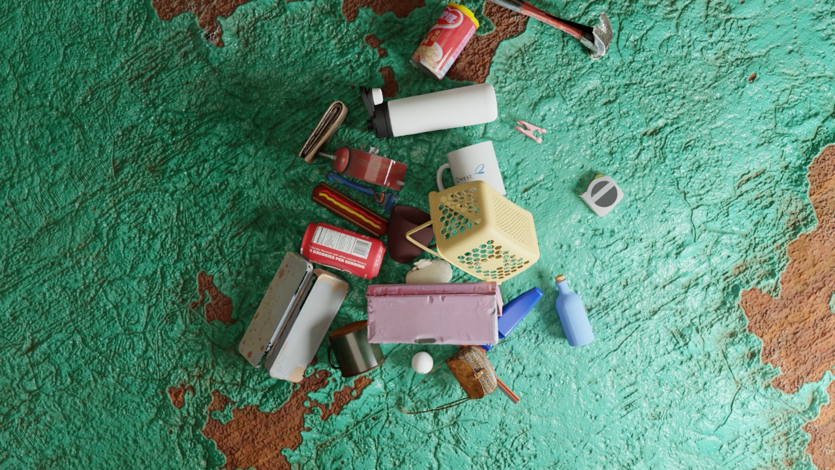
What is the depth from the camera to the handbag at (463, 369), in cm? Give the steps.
Edge pixels: (482, 349), (427, 410)
Actual size across the view ≈ 15.2 cm
Apparent size = √((482 − 427)² + (410 − 349)²) = 82 px
Focal length ≈ 600 px
Distance from the camera = focal length × actual size ÷ apparent size = 600 × 15.2 ÷ 82 = 111.2 cm
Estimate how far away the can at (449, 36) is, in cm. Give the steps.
Edge pixels: (467, 7), (423, 71)
Actual size across the view ≈ 13.6 cm
Apparent size = √((467 − 423)² + (71 − 7)²) = 78 px
Distance from the camera = focal length × actual size ÷ apparent size = 600 × 13.6 ÷ 78 = 104.6 cm
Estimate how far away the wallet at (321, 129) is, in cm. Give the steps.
Edge pixels: (343, 103), (303, 159)
Actual size across the view ≈ 12.0 cm
Apparent size = √((343 − 303)² + (159 − 103)²) = 69 px
Distance from the camera = focal length × actual size ÷ apparent size = 600 × 12.0 ÷ 69 = 104.3 cm
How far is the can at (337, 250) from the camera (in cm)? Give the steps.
Edge pixels: (303, 237), (382, 262)
Actual size across the view ≈ 14.9 cm
Apparent size = √((382 − 303)² + (262 − 237)²) = 83 px
Distance from the camera = focal length × actual size ÷ apparent size = 600 × 14.9 ÷ 83 = 107.7 cm
